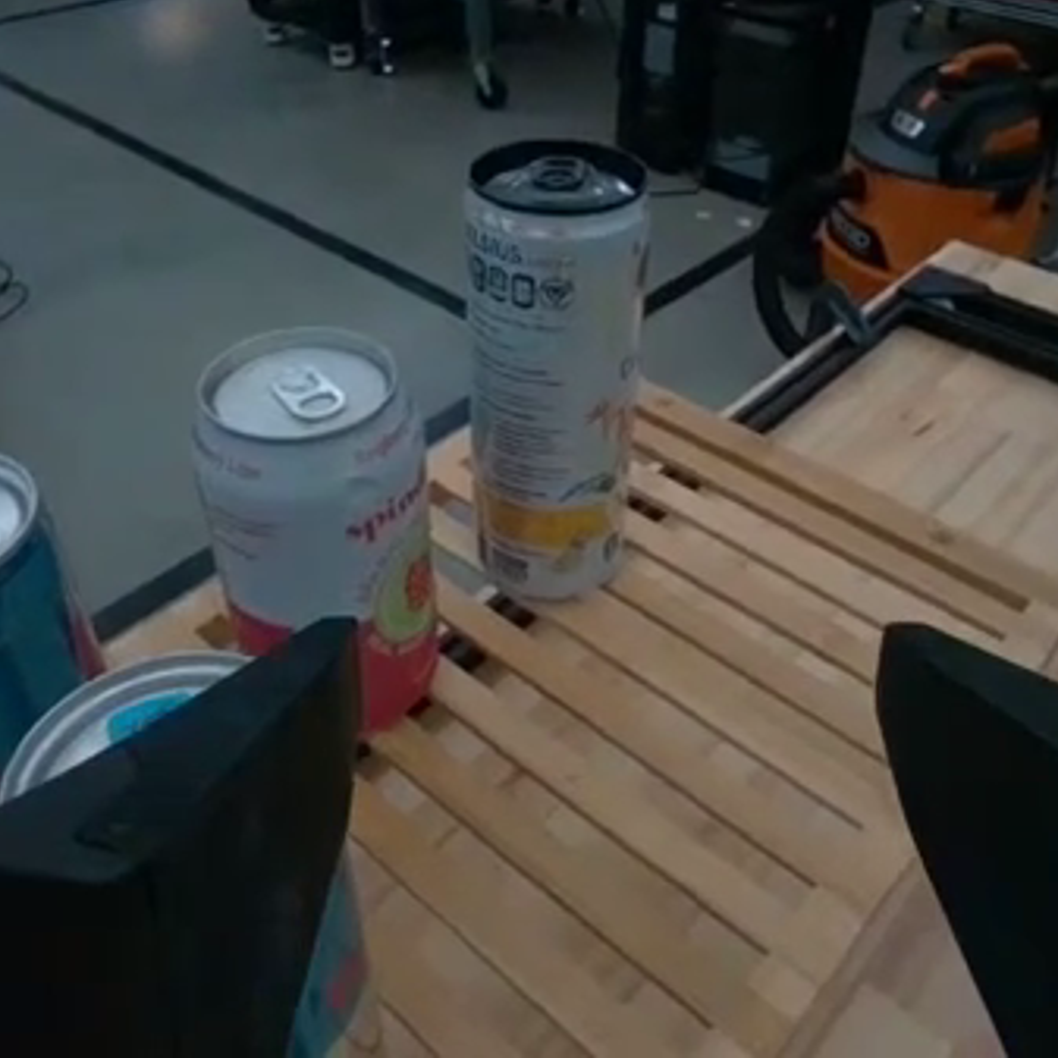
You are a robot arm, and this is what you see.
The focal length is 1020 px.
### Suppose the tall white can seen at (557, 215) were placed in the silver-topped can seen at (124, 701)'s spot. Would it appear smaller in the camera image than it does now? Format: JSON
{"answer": "no"}

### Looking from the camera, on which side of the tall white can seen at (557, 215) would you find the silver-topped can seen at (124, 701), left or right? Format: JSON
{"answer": "left"}

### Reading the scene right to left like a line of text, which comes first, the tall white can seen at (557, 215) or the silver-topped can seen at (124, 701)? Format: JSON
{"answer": "the tall white can"}

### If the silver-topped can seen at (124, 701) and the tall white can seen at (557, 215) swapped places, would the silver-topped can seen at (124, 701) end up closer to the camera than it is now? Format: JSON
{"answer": "no"}

